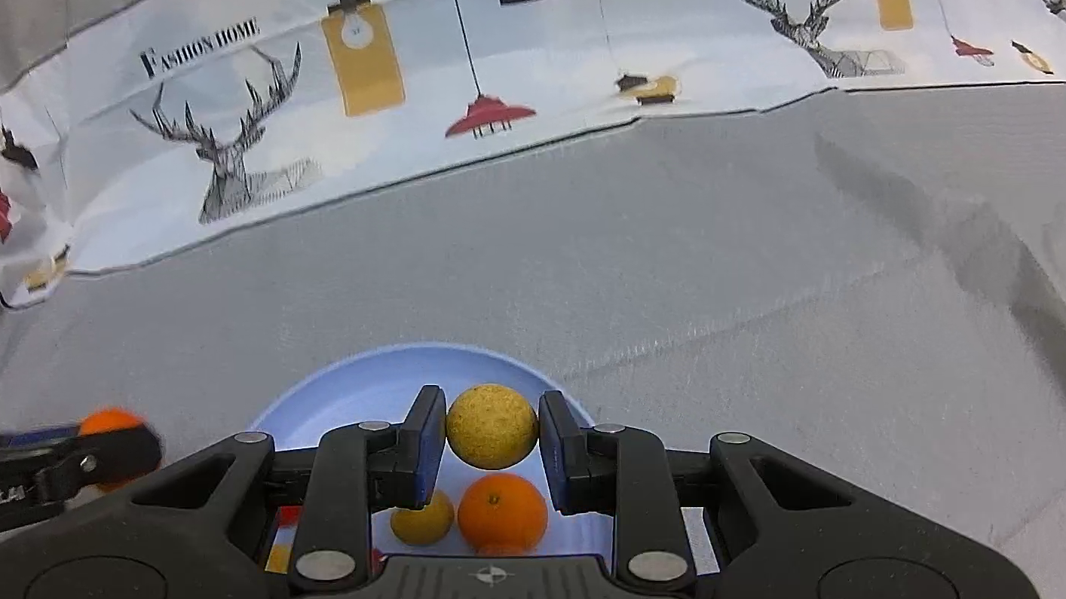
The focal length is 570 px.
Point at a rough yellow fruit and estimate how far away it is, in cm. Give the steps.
Pixel: (490, 426)
Opposite edges: (491, 383), (491, 470)
Span in the image = 470 - 383 = 87 px
True span ≈ 2.1 cm
Distance = focal length · true span / span in the image = 570 · 2.1 / 87 = 13.8 cm
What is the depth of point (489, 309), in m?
0.332
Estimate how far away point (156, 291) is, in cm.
39.5
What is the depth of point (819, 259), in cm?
31.2
